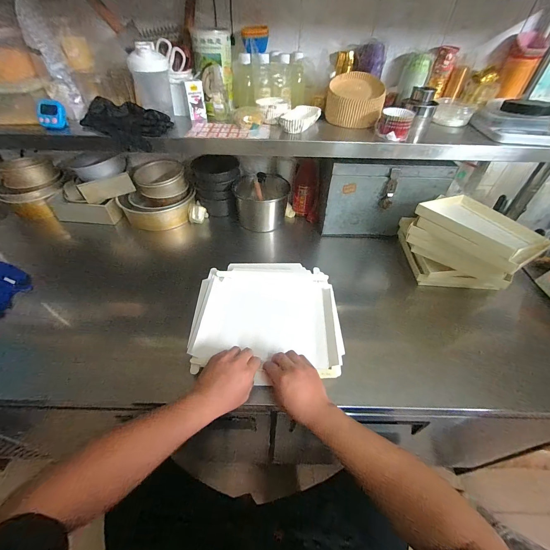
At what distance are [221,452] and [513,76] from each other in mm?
1569

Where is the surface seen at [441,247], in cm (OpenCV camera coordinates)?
(40.4, -6.6, 64.8)

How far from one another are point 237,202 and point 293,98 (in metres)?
0.349

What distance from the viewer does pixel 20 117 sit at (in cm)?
67.3

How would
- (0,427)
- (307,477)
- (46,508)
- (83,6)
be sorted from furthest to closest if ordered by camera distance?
(307,477) → (0,427) → (83,6) → (46,508)

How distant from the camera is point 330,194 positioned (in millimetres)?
789

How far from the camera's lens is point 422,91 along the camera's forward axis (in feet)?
2.281

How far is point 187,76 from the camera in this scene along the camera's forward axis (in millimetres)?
706

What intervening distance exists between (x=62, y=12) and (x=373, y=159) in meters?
0.853

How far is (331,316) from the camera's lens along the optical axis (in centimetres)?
63.0

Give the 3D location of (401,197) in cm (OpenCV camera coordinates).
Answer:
(37.6, -23.2, 79.6)

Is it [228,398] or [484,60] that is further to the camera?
[484,60]

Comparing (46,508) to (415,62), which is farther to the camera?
(415,62)

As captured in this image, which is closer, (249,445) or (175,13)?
(175,13)

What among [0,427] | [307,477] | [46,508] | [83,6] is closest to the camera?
[46,508]

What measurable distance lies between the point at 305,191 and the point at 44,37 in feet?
2.429

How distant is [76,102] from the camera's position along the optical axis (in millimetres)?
696

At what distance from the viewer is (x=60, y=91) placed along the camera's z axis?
2.212 ft

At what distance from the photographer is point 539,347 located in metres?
0.744

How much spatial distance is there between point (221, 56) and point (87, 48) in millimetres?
377

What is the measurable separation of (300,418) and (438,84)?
3.068ft

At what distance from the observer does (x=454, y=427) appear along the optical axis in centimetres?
103.3

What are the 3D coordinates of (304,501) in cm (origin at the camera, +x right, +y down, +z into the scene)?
(6.5, 50.9, 60.0)
